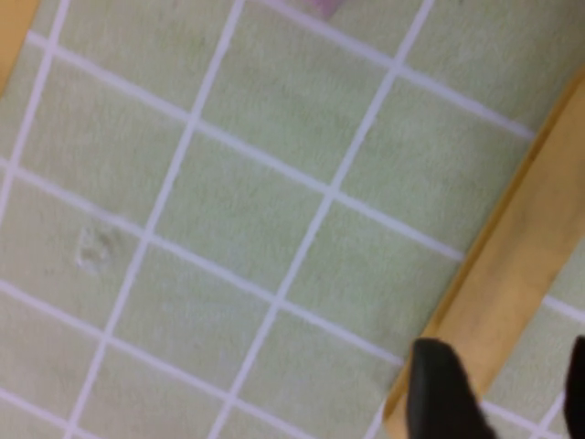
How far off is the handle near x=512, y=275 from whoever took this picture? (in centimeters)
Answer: About 17.4 cm
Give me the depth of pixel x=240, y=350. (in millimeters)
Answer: About 190 mm
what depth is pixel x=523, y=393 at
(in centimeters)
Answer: About 18.3 cm
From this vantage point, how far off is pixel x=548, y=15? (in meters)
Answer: About 0.159 m
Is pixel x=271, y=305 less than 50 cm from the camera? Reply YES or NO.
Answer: YES
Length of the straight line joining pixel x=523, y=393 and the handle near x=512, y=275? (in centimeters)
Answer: About 4.1 cm
